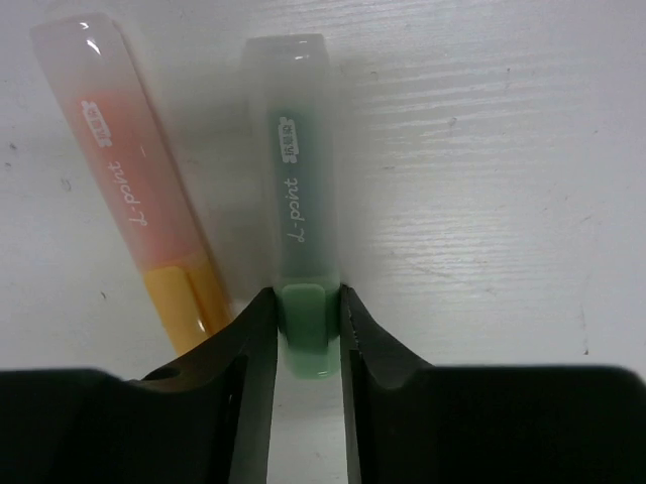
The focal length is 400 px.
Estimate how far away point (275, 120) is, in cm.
11.3
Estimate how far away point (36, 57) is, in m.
0.11
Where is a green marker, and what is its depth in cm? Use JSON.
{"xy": [288, 68], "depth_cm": 11.0}
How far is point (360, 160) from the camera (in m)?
0.13
